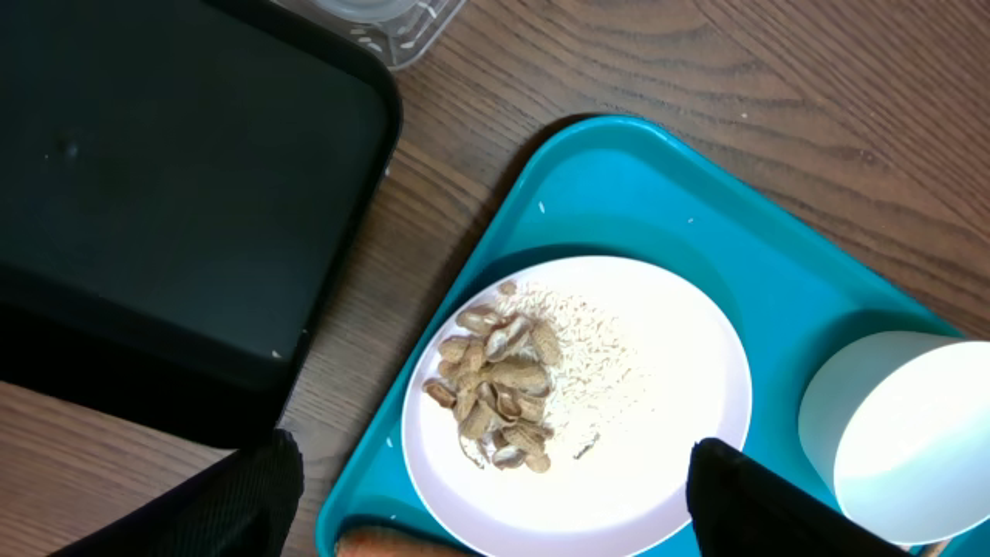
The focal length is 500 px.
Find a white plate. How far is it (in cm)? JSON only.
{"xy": [613, 512], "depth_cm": 29.7}
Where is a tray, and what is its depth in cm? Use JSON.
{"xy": [621, 194], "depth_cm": 25.2}
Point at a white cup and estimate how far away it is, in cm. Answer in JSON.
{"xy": [894, 404], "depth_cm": 29.8}
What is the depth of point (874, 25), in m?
0.243
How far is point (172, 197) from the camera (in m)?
0.233
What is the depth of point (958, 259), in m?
0.283
